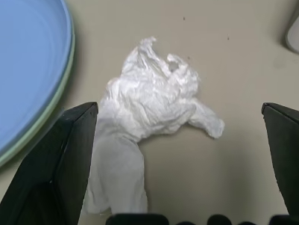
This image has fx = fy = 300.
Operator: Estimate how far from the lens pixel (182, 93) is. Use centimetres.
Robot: The depth is 16.2 cm.
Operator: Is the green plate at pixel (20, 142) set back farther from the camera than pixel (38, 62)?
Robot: no
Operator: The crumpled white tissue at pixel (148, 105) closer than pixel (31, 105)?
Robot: yes
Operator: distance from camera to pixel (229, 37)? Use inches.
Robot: 8.3 in from the camera.
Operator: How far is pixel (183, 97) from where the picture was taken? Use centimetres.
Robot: The depth is 16.3 cm.
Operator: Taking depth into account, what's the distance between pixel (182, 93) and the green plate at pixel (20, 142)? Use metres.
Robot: That's roughly 0.096 m.
